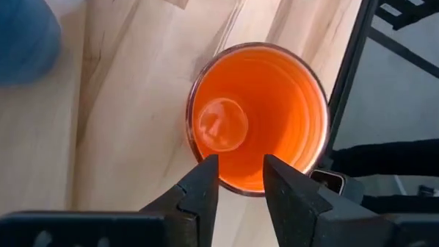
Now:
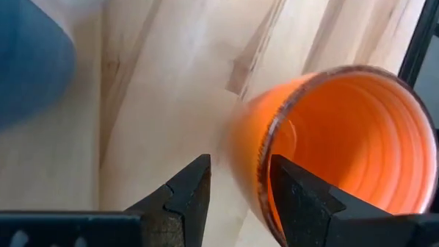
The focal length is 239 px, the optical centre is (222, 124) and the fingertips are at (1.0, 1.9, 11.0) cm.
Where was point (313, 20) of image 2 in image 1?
[263, 29]
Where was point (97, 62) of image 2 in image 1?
[79, 53]
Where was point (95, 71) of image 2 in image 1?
[77, 60]
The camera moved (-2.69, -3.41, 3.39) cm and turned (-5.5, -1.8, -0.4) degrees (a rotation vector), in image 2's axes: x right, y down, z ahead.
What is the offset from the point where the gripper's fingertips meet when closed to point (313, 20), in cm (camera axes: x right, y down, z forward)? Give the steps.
Match in image 1: (263, 29)
Lens distortion: small
With the camera's turn undone = (263, 29) rotated by (5.5, 1.8, 0.4) degrees = (274, 1)
Disparity in x = 274 − 313 = -39 px
Pixels from centre = 274 − 222 = 52 px
Depth = (focal length × move right − pixels from centre × move ahead) / disparity = (239 × (-2.69) − 52 × 3.39) / (-39) = (-642.91 − 176.28) / (-39) = -819.19 / (-39) = 21.0 cm
Right of the camera = (x − centre x) × depth / focal length = (313 − 222) × 21.0 / 239 = 8.0 cm
Down from the camera = (y − centre y) × depth / focal length = (20 − 124) × 21.0 / 239 = -9.1 cm
From the fingertips = (right, down, depth) − fingertips = (8.0, -9.1, 21.0) − (1.0, 1.9, 11.0) = (7.0, -11.0, 10.0) cm
Between the fingers? no
